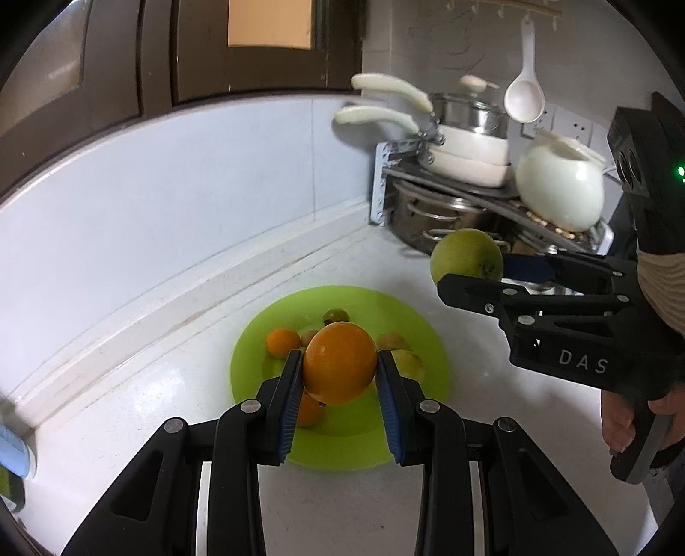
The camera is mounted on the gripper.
open gripper how much for the orange at 338,365?
Maybe 3.0 cm.
The yellow-green fruit at 410,365 — depth?
Looks like 21.0 cm.
Of the green fruit at 467,252 and the orange at 338,365, which has the smaller depth?
the orange
Find the depth of the green plate.
I'd estimate 19.6 cm.
